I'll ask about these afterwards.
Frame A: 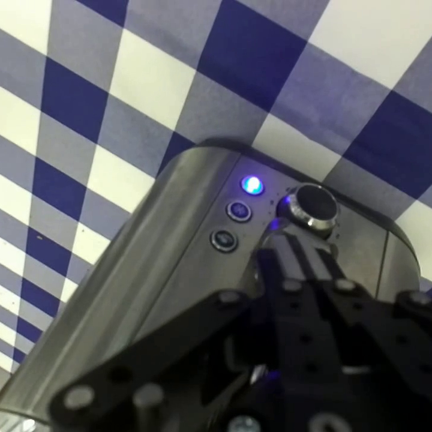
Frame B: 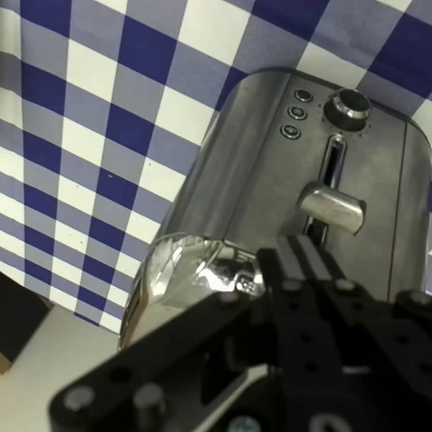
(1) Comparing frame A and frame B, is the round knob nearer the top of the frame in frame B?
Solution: yes
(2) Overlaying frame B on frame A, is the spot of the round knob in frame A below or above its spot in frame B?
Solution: below
